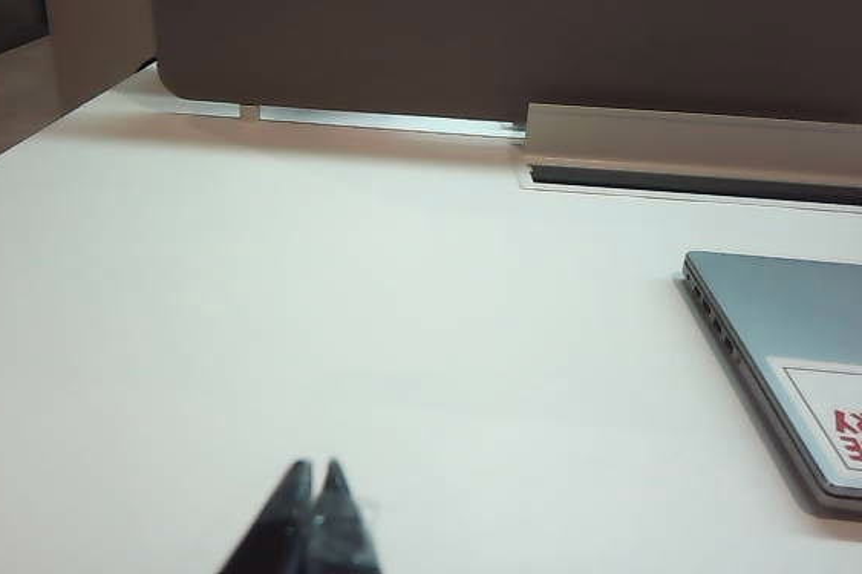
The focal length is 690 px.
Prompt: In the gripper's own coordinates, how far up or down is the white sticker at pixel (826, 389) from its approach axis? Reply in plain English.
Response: Go 18.6 cm down.

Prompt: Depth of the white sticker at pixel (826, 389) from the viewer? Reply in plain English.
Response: I'd estimate 37.2 cm.

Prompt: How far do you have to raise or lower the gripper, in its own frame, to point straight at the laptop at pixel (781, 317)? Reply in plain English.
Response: Move the gripper 19.1 cm down.

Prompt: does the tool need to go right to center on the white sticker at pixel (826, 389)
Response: yes

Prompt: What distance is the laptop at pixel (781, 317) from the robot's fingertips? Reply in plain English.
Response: That's about 42.7 cm.

